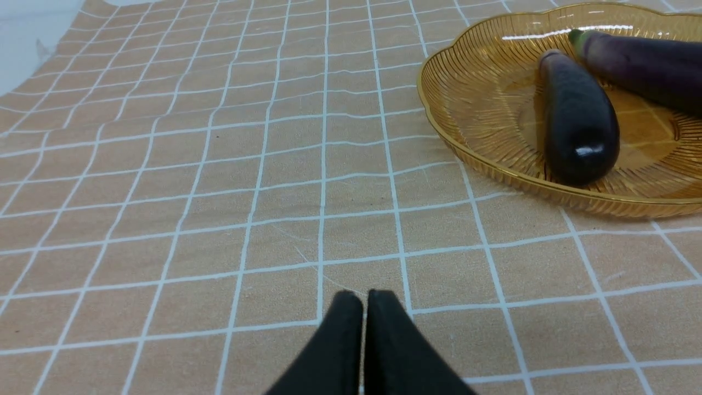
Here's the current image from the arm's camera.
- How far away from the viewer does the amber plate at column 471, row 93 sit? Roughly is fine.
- Its depth is about 0.39 meters.
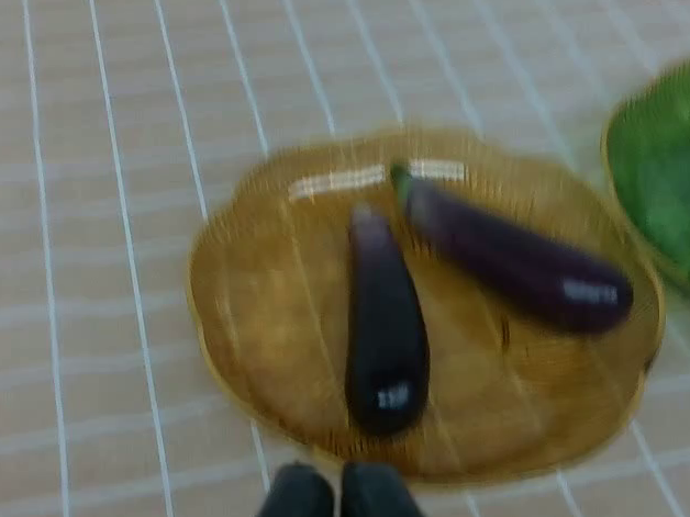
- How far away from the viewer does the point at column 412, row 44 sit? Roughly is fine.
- Its depth is about 0.73 meters.
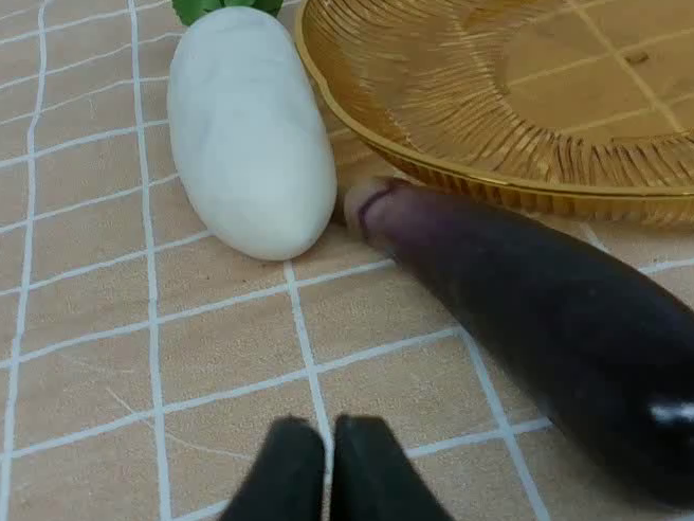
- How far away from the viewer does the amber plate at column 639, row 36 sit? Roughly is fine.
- Its depth is about 0.38 meters.
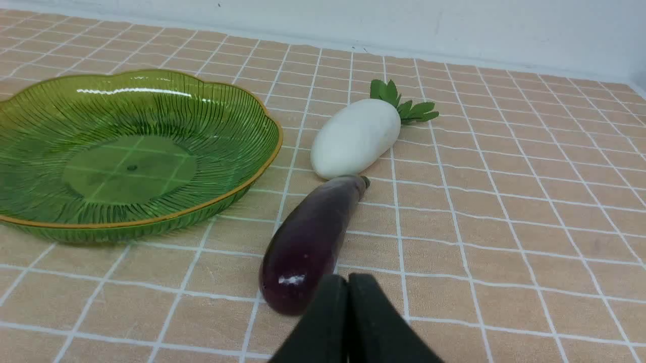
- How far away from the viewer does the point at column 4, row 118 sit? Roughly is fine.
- Its depth is about 0.39 meters.
